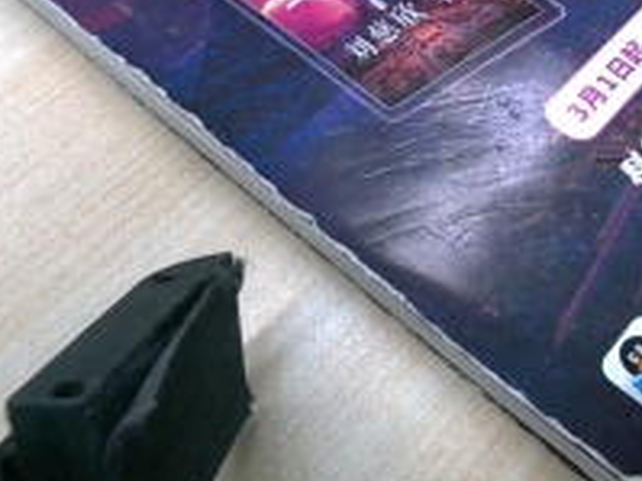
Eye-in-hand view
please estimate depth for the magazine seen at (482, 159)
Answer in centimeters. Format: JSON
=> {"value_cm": 11.2}
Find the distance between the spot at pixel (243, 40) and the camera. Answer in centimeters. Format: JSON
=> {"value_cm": 12.8}
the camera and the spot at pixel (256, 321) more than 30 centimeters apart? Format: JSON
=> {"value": false}
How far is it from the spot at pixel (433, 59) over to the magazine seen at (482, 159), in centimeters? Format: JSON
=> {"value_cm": 2.2}
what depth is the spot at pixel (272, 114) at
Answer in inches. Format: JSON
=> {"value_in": 4.7}
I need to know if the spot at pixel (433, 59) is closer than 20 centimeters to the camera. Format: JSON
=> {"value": true}
